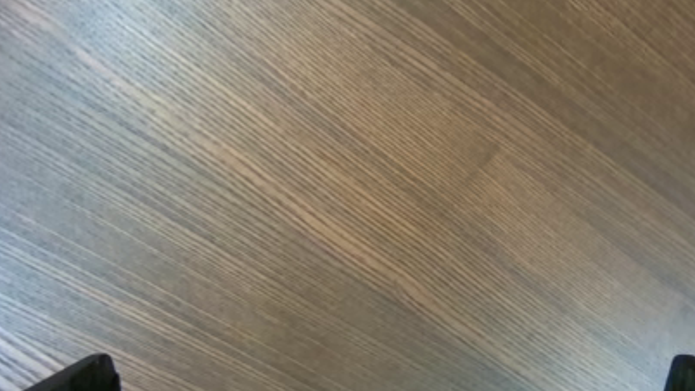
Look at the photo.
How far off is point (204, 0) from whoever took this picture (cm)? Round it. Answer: 28
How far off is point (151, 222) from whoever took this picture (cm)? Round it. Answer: 29
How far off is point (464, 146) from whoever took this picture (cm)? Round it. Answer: 30
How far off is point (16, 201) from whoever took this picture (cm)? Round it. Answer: 28
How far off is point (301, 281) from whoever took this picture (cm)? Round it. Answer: 30
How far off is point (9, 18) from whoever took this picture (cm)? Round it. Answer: 27
